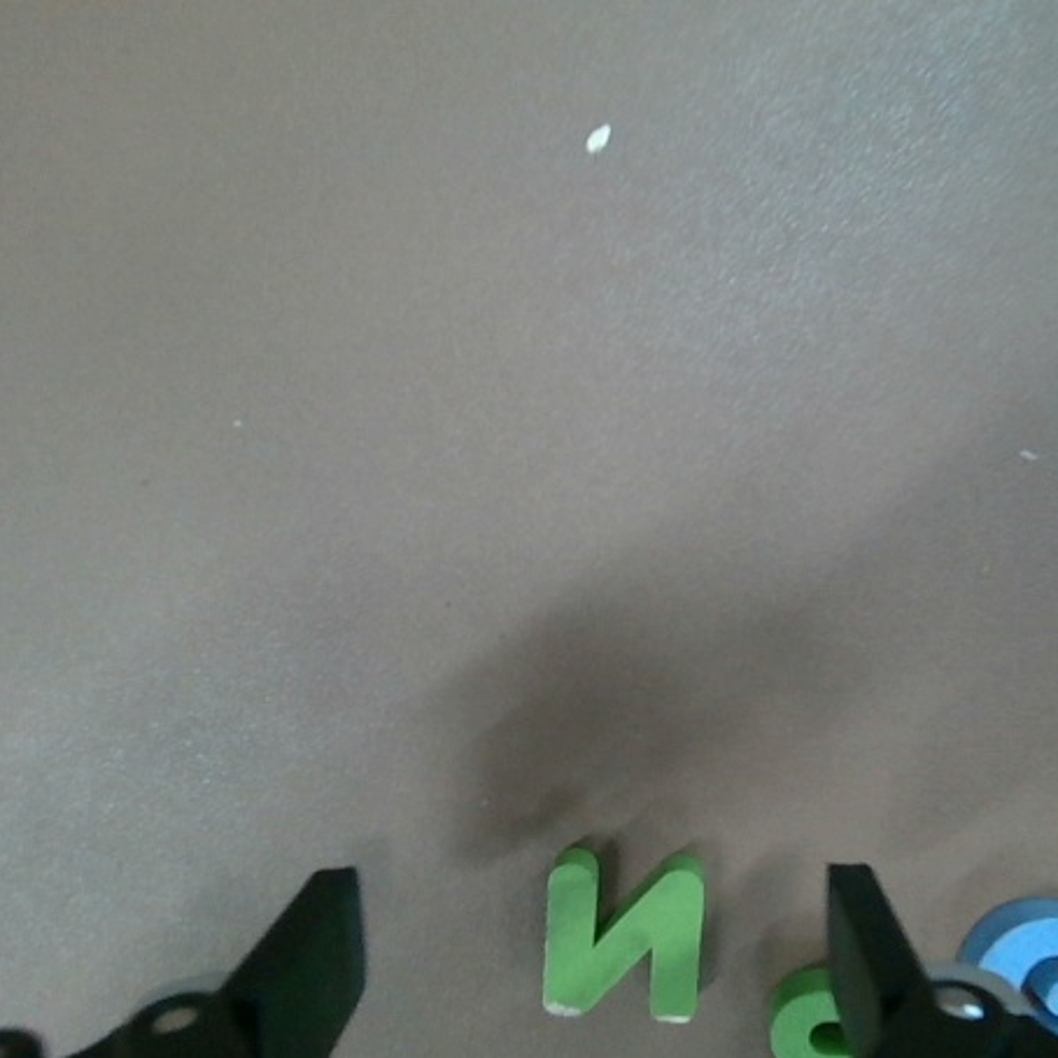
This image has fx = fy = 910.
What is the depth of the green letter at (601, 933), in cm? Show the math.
Actual span ≈ 3.0 cm
Edges: (545, 930), (699, 940)
Span in pixels = sqrt((699 - 545)^2 + (940 - 930)^2) = 154 px
Distance from the camera = focal length * actual span / span in pixels = 910 * 3.0 / 154 = 17.7 cm
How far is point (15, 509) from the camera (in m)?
0.169
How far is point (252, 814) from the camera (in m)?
0.176
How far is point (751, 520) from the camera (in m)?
0.170
